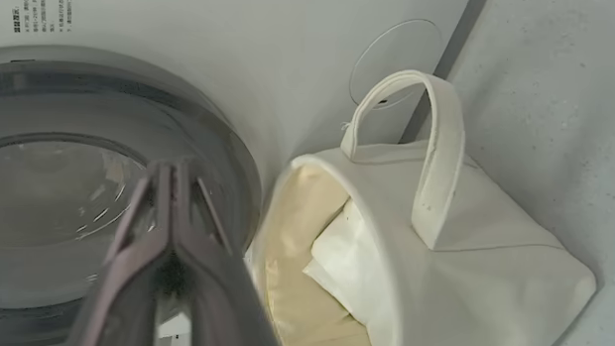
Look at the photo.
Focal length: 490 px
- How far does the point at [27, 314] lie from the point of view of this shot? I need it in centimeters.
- It's about 60.6 centimeters away.
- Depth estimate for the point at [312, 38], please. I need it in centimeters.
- Estimated at 48.4 centimeters.
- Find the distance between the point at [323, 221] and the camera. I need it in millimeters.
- Looks like 684 millimeters.
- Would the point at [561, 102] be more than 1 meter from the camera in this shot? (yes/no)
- No
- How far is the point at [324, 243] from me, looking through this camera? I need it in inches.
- Its depth is about 27.2 inches.
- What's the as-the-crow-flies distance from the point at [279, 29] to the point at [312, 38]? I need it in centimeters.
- Close to 4.1 centimeters.
